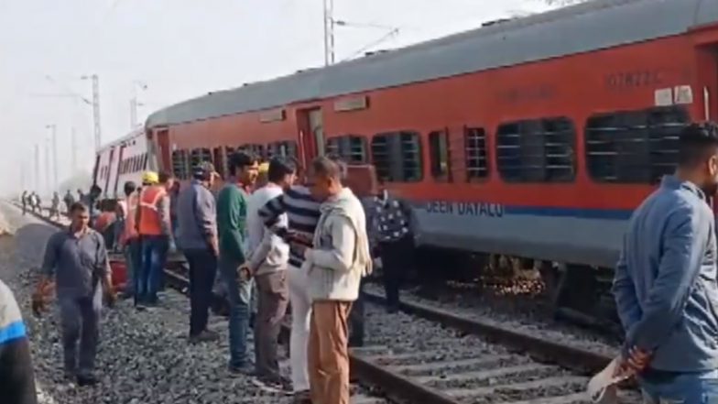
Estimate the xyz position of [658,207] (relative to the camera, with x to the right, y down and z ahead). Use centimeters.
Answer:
(102, 2, 429)

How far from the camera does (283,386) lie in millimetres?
9766

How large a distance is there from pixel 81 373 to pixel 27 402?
7.58 meters

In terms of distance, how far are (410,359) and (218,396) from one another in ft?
6.84

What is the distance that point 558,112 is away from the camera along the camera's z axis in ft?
39.1

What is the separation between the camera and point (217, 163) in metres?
22.2

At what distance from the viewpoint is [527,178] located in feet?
41.4

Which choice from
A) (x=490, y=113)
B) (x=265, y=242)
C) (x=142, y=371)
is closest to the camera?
(x=265, y=242)

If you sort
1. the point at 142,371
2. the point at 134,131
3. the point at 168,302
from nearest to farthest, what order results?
1. the point at 142,371
2. the point at 168,302
3. the point at 134,131

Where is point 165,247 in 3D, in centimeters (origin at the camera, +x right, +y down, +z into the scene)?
(-242, 57, 1573)

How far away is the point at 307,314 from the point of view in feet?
26.9

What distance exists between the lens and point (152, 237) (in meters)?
15.5

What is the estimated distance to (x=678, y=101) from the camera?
10062mm

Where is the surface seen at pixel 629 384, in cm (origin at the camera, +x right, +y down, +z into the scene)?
(197, 132, 915)

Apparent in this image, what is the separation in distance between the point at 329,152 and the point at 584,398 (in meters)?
8.99

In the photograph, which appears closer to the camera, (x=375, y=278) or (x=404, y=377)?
(x=404, y=377)

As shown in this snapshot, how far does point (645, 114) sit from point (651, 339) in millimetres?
6559

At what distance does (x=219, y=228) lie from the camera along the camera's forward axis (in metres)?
10.4

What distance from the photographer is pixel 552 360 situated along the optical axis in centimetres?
1053

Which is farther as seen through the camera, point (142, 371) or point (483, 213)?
point (483, 213)

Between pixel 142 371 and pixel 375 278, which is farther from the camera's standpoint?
pixel 375 278

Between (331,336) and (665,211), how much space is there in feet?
12.2

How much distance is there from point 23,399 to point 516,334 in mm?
8428
